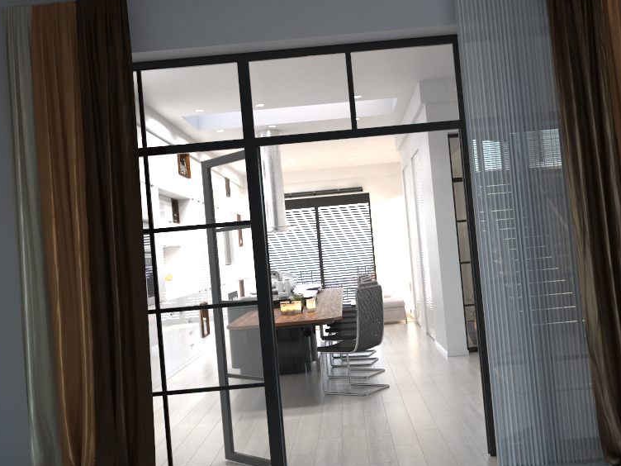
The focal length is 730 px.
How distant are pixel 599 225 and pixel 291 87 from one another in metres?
2.09

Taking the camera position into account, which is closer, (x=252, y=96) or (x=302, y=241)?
(x=252, y=96)

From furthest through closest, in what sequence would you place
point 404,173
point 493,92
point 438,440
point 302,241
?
point 302,241, point 404,173, point 438,440, point 493,92

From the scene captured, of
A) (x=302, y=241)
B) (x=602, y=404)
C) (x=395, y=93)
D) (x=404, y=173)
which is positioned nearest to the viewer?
(x=602, y=404)

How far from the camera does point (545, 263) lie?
4.35 metres

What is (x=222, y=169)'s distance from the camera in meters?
4.73

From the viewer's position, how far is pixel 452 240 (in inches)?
346

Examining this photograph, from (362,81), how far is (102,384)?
246cm

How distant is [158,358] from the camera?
15.5 feet

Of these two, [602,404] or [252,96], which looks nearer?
[602,404]

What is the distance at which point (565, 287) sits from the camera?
4.33 m

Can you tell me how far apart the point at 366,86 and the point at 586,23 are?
1.39 metres

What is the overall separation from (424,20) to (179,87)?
1.61 meters

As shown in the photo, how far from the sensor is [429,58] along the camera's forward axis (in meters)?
4.68

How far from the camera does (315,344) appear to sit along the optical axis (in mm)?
8549

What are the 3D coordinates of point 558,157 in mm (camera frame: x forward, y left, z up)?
(4378, -1506, 459)

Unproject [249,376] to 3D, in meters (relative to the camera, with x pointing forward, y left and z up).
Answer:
(4.69, 0.39, -0.91)

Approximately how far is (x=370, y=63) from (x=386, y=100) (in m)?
0.26

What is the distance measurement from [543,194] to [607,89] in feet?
2.39

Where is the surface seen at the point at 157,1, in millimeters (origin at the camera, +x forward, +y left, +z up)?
(4553, 941, 1426)

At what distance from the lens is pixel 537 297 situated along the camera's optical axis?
14.3 ft

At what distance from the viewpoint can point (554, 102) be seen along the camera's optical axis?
4369 mm

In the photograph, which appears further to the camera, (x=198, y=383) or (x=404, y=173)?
(x=404, y=173)
